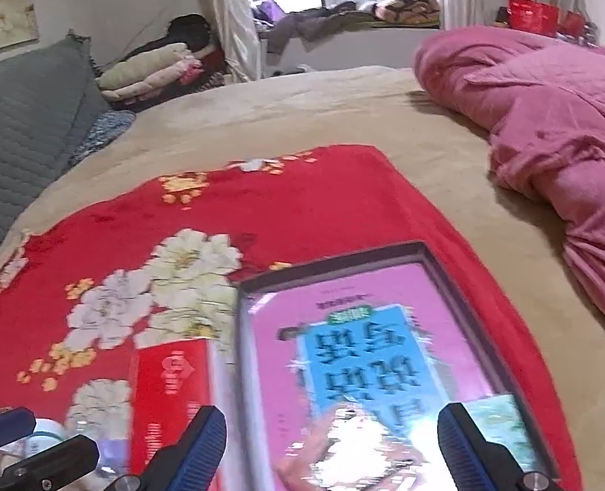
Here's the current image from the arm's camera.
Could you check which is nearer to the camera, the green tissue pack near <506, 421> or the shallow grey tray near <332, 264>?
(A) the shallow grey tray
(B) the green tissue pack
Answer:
(B)
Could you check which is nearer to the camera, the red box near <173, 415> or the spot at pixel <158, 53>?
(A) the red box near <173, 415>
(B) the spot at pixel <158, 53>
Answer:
(A)
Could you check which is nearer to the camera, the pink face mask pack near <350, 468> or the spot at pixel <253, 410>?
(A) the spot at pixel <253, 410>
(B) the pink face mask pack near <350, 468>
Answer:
(B)
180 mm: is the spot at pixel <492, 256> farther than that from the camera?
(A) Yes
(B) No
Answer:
(A)
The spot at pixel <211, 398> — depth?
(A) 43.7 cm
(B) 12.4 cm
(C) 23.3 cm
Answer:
(C)
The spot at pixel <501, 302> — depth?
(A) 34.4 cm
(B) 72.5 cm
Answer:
(A)
